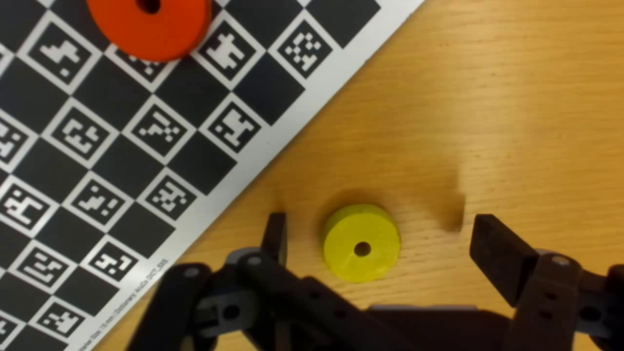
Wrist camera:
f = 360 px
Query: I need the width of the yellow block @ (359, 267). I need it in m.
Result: 0.035 metres.
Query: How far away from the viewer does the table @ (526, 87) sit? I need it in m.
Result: 0.151 metres.
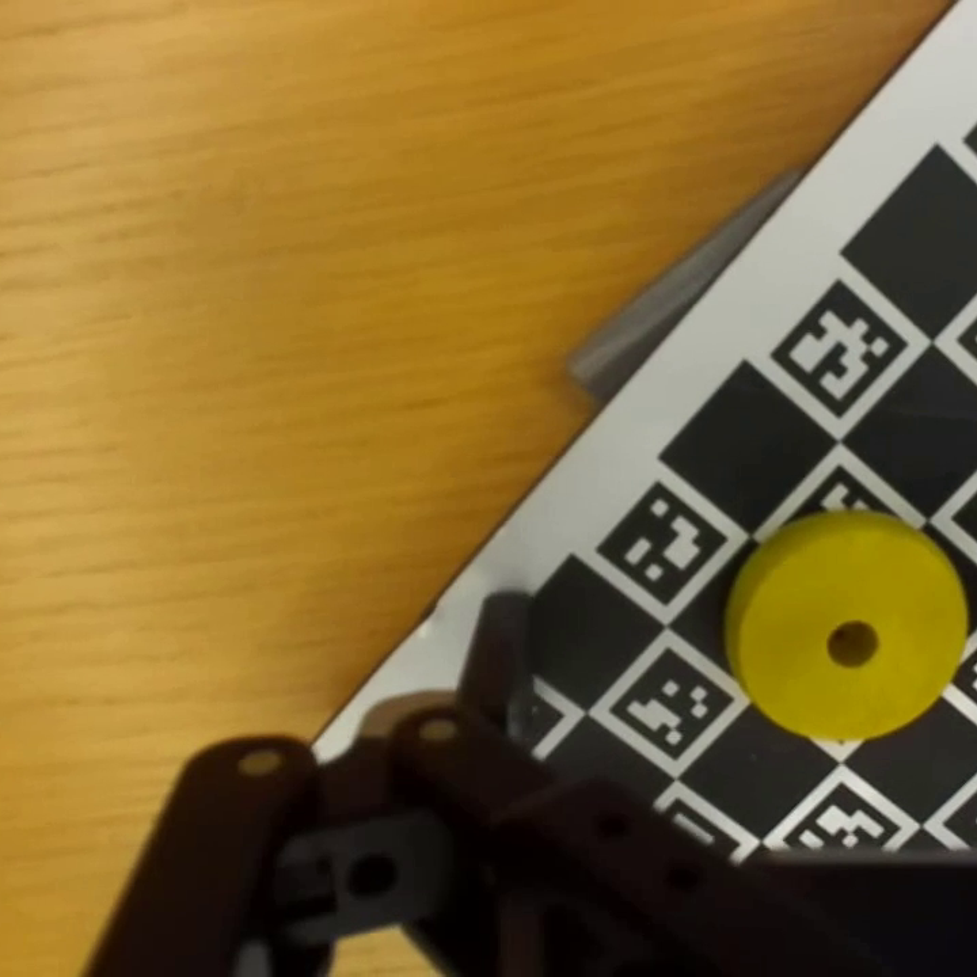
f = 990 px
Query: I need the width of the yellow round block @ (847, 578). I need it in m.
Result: 0.037 metres.
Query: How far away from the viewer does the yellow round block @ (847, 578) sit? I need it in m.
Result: 0.150 metres.
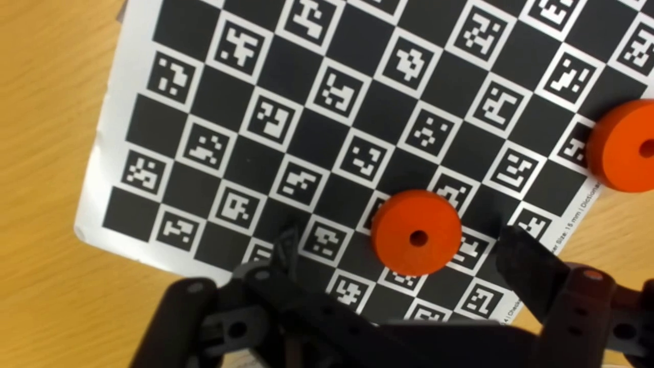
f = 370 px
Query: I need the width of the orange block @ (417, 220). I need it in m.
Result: 0.036 metres.
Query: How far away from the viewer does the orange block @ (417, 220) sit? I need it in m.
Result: 0.150 metres.
